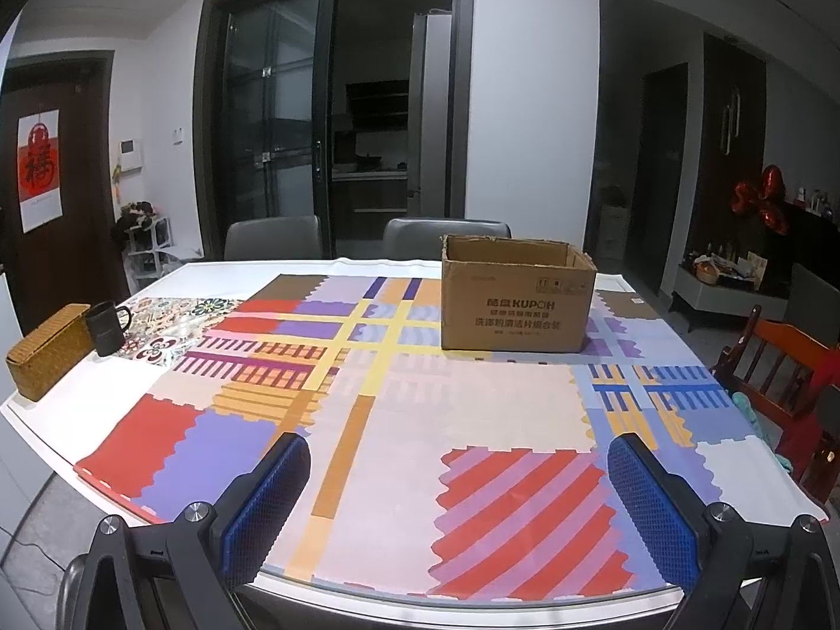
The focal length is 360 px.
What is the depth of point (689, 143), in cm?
211.4
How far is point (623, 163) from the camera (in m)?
3.31
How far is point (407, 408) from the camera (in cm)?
45.3
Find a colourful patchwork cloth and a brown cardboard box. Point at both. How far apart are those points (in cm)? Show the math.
Colourful patchwork cloth: pixel (458, 481), depth ≈ 35.4 cm
Brown cardboard box: pixel (510, 295), depth ≈ 53.0 cm
Gap across the image ≈ 22.3 cm
Depth gap = 53.0 − 35.4 = 17.6 cm
Distance = √(gap across the image² + depth gap²) = √(22.3² + 17.6²) = 28.4 cm
